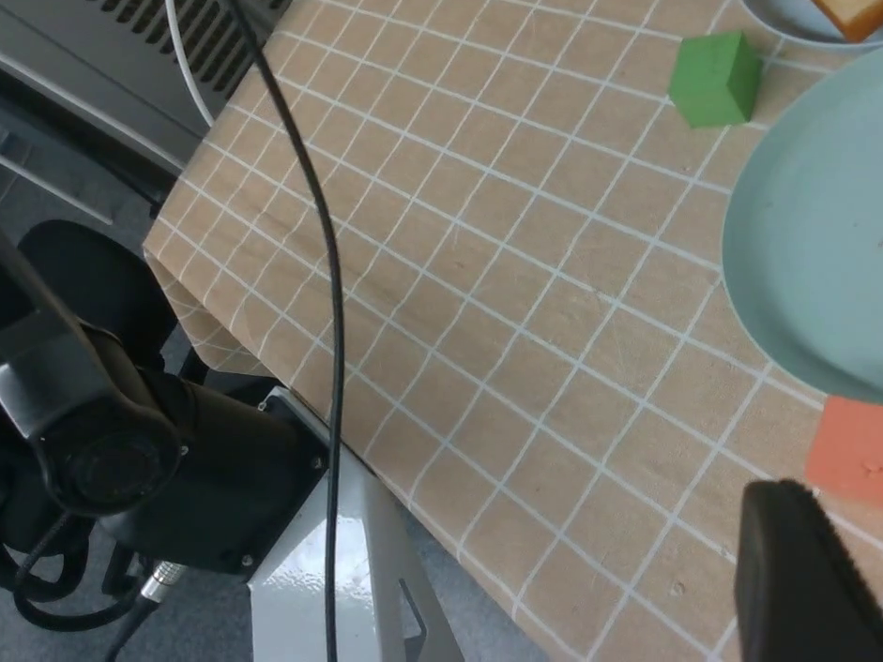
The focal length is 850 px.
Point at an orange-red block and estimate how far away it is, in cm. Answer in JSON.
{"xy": [871, 444], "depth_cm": 33.1}
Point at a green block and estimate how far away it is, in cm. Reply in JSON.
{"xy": [717, 69], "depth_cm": 44.1}
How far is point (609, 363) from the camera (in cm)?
45.1
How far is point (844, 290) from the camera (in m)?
0.393
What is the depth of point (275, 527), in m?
0.529
